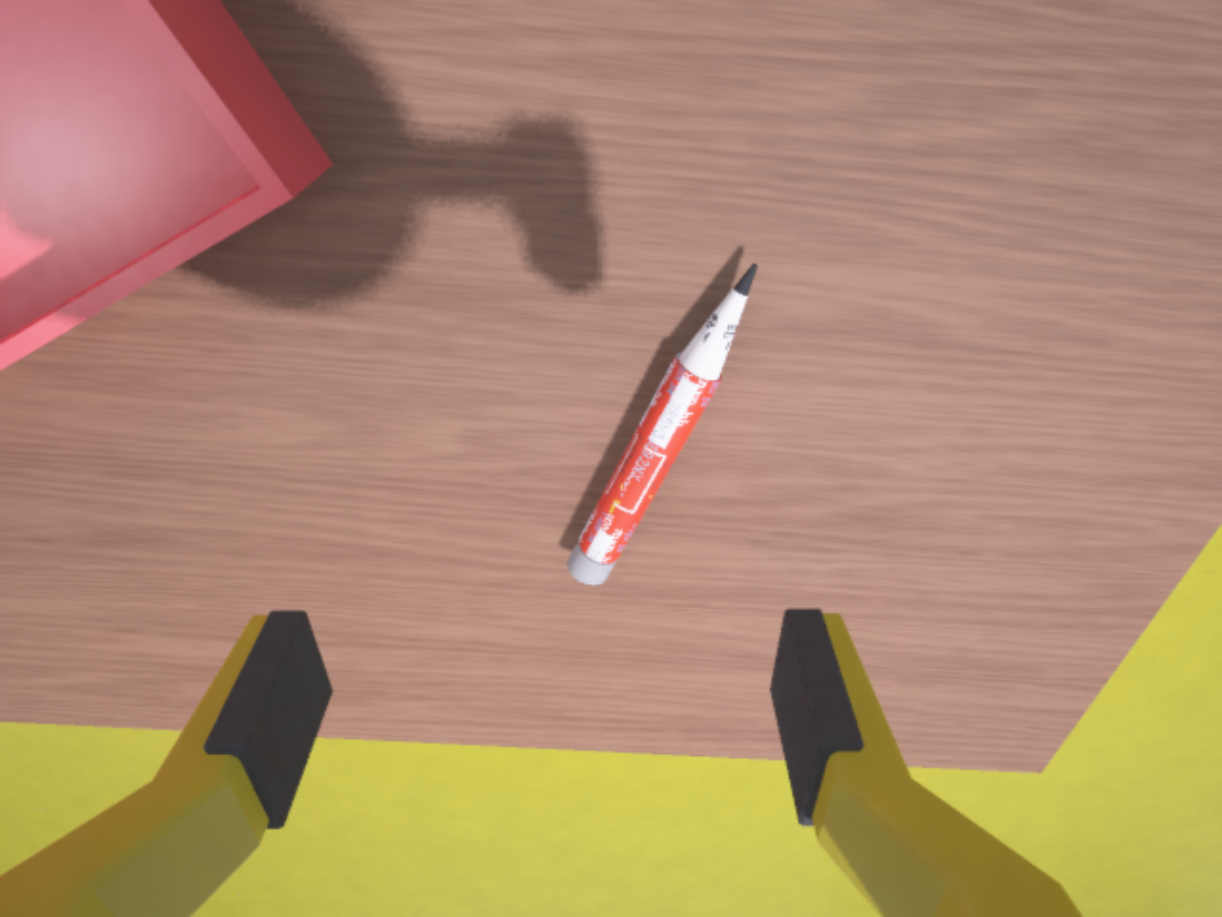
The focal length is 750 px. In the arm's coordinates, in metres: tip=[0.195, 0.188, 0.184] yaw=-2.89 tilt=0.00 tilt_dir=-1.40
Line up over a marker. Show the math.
Marker: at (657, 440)
Going straight down, the gripper lands at: (572, 361)
Offset right in the picture ≈ 0.023 m
Offset up in the picture ≈ -0.017 m
Picture right, in the arm's axes = (cos(yaw), sin(yaw)) = (cos(-2.89), sin(-2.89)) = (-0.969, -0.249)
Picture up, in the arm's axes = (-sin(yaw), cos(yaw)) = (0.249, -0.969)
Move = offset right × picture right + offset up × picture up = 0.023 × (-0.969, -0.249) + (-0.017) × (0.249, -0.969) = (-0.027, 0.011) m
New position = tip + move = (0.195, 0.188) + (-0.027, 0.011) = (0.168, 0.199) m
Length of the move = √((-0.027)² + 0.011²) = 0.029 m
Lined up already (within 0.02 m)? 0.029 ≥ 0.02, so no
